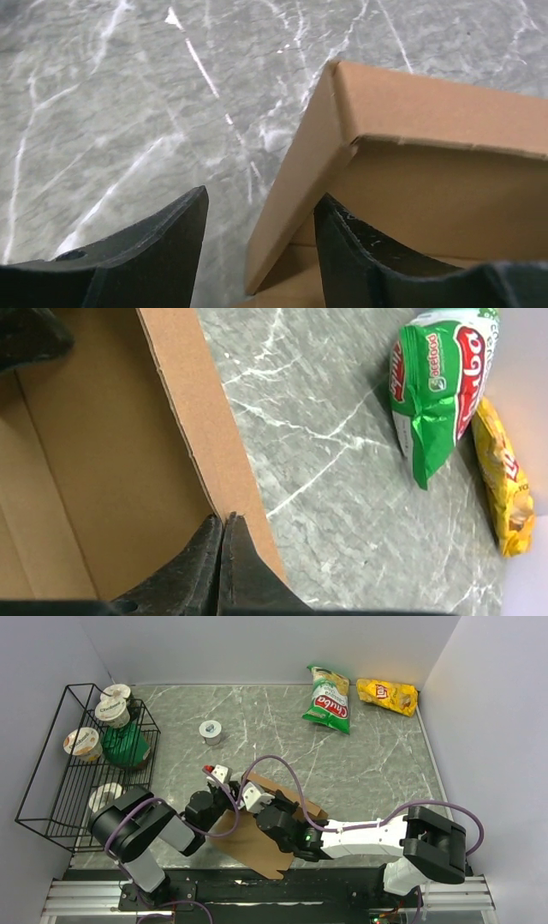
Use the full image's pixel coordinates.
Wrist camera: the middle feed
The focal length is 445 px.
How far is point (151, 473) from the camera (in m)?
0.183
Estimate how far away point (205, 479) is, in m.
0.144
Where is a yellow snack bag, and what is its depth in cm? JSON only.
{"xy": [503, 474], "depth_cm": 58.3}
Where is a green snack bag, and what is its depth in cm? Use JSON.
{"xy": [433, 373], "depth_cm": 42.1}
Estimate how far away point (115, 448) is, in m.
0.192
